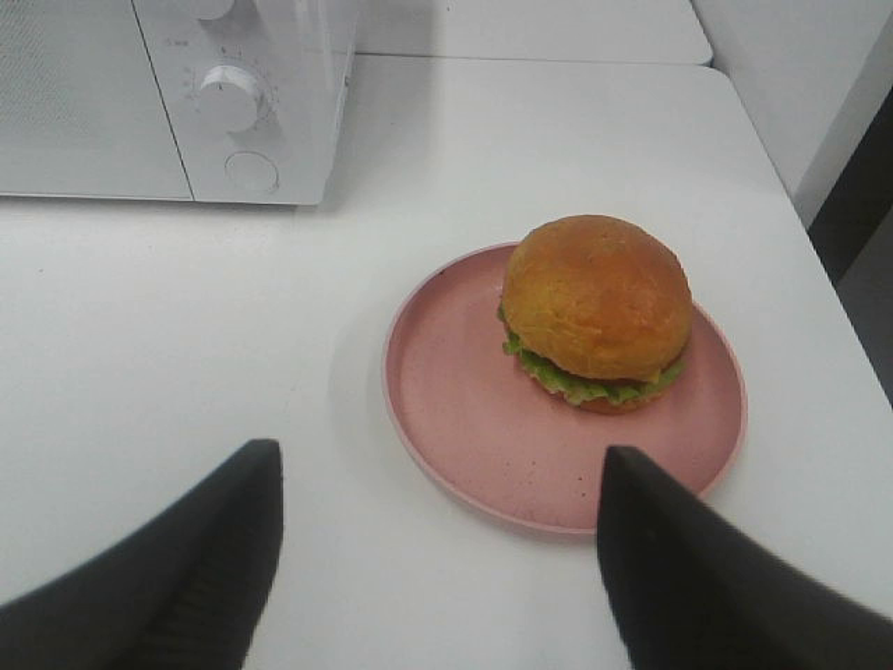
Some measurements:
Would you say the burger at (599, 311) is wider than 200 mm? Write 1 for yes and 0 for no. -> 0
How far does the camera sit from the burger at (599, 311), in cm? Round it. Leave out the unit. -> 35
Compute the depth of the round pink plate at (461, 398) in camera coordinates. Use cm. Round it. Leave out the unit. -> 40
